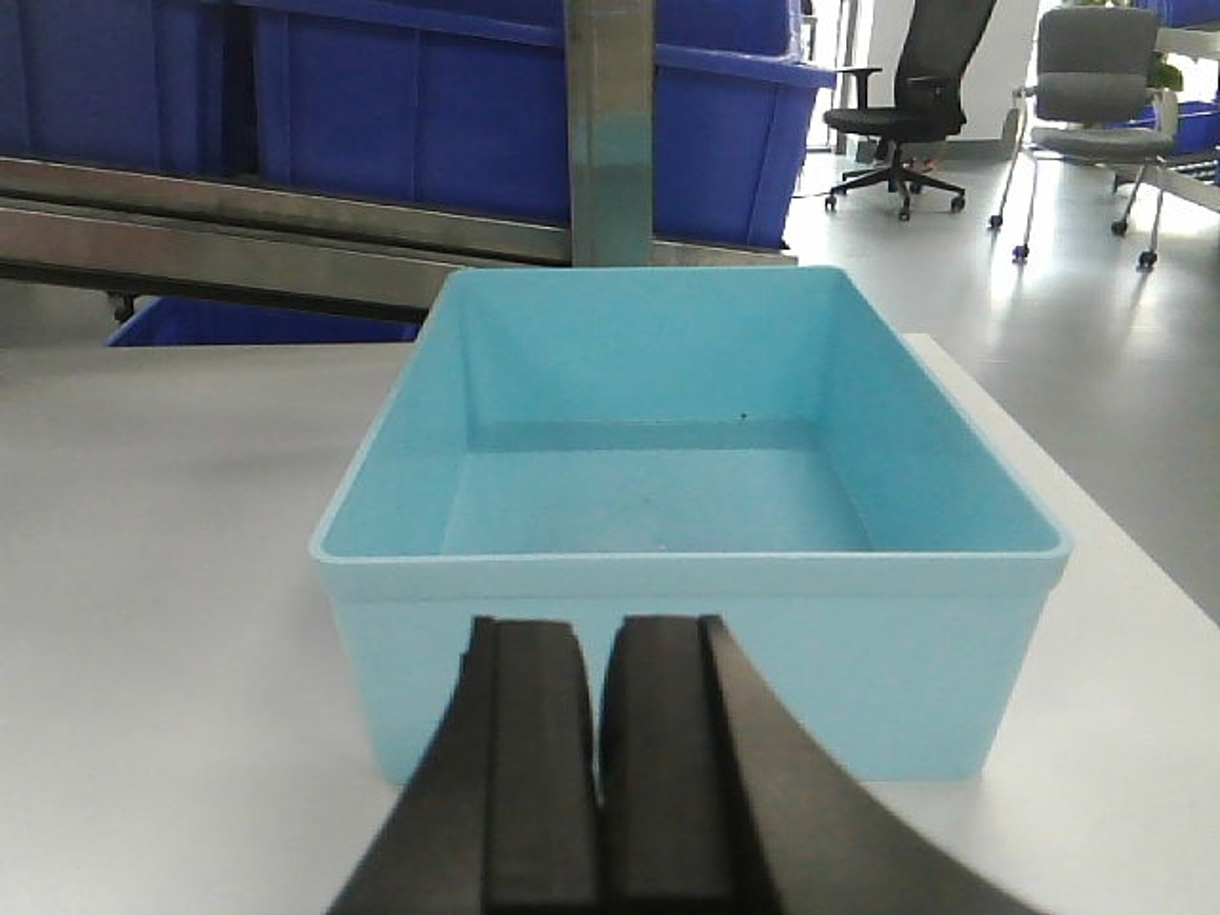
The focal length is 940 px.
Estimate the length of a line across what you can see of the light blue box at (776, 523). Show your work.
Actual span ≈ 23.6 cm
Edges: (319, 525), (1055, 522)
Apparent span = sqrt((1055 - 319)^2 + (525 - 522)^2) = 736 px
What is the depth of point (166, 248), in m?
0.733
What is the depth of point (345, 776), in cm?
34.3
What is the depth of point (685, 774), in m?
0.086
